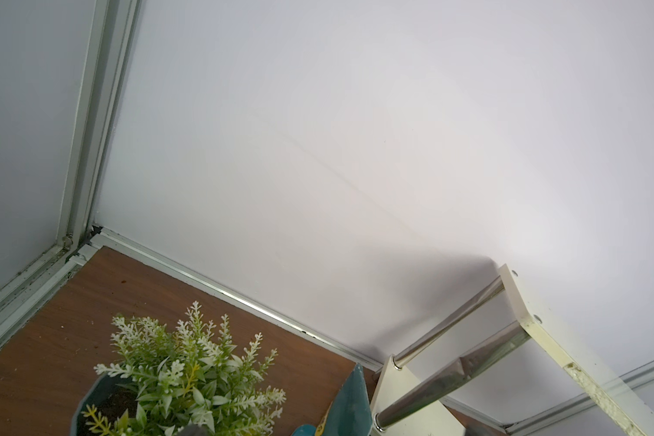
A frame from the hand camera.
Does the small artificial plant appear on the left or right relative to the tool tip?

Left

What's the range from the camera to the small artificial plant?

22.0 cm

